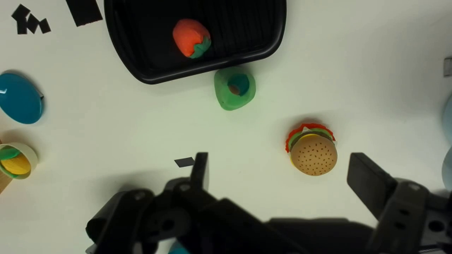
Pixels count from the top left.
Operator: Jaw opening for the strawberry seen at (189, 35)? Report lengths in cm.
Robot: 5.3 cm
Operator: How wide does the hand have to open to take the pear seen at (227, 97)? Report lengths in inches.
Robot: 2.3 in
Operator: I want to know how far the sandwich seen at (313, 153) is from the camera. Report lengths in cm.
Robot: 36.9 cm
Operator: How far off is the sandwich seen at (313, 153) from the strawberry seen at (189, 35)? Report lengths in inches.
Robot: 9.4 in
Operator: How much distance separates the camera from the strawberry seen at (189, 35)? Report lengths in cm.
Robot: 34.7 cm
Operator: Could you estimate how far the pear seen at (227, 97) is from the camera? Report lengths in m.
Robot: 0.351 m
